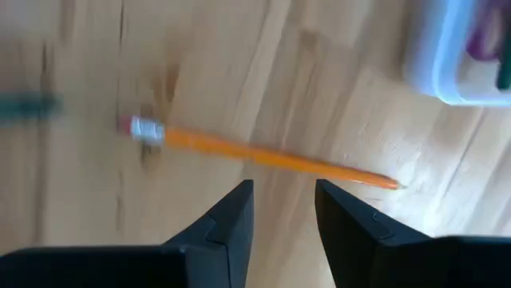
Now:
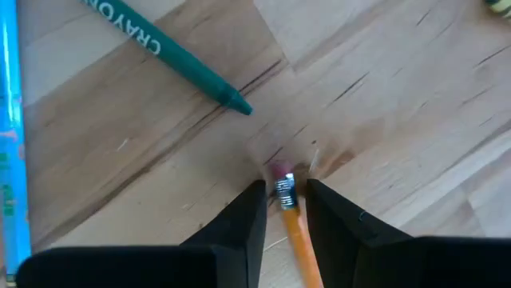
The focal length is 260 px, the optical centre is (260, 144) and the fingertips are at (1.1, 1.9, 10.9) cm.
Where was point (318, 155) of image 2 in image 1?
[152, 92]
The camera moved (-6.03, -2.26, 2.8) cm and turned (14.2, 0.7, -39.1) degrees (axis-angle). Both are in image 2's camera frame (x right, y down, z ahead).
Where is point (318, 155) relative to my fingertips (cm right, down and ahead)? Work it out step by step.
Match in image 1: (152, 92)
Lens distortion: small
Without the rotation = (152, 92) rotated by (-14.2, -0.7, 39.1) degrees = (188, 98)
Disparity in x = 188 - 318 = -130 px
Pixels from centre = 188 - 260 = -72 px
Depth = (focal length * move right - pixels from centre * move ahead) / disparity = (260 * (-6.03) - (-72) * 2.8) / (-130) = (-1567.8 - (-201.6)) / (-130) = -1366.2 / (-130) = 10.5 cm
Right of the camera = (x - centre x) * depth / focal length = (318 - 260) * 10.5 / 260 = 2.3 cm
Down from the camera = (y - centre y) * depth / focal length = (155 - 144) * 10.5 / 260 = 0.4 cm
Offset = (right, down, depth) - fingertips = (2.3, 0.4, 10.5) - (1.1, 1.9, 10.9) = (1.2, -1.5, -0.4) cm
Between the fingers? maybe
